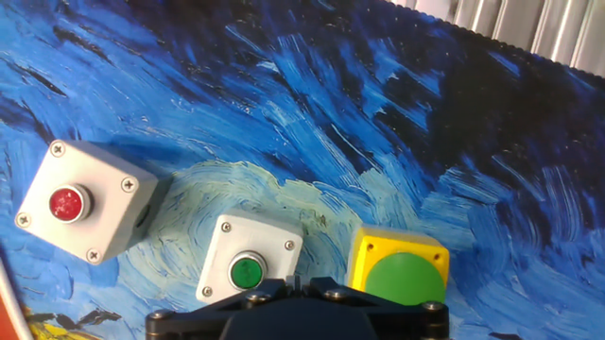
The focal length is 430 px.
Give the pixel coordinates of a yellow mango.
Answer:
I can't spot any yellow mango.
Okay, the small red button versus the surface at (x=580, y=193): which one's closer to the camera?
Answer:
The small red button
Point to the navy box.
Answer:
I can't find the navy box in this picture.
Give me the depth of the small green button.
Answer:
About 12.7 in
